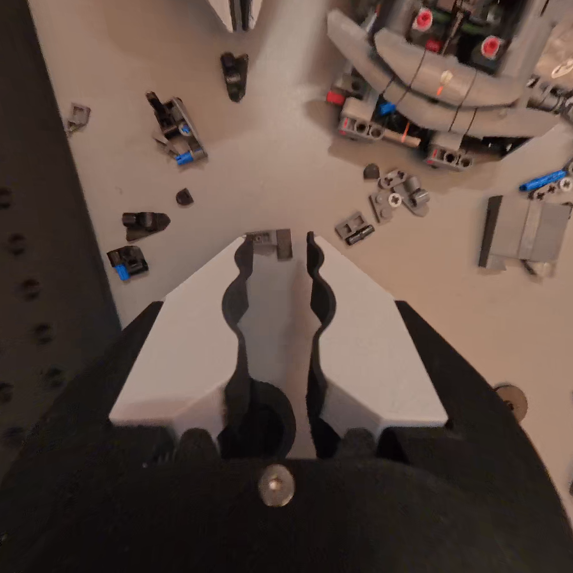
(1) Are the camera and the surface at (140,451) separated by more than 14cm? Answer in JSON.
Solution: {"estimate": false}
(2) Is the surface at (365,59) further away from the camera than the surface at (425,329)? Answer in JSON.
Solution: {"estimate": true}
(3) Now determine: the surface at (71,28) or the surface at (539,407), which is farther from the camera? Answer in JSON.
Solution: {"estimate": "surface at (539,407)"}
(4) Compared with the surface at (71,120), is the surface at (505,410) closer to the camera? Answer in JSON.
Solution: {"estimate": true}
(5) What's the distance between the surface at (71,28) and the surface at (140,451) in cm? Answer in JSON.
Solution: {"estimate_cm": 20.6}
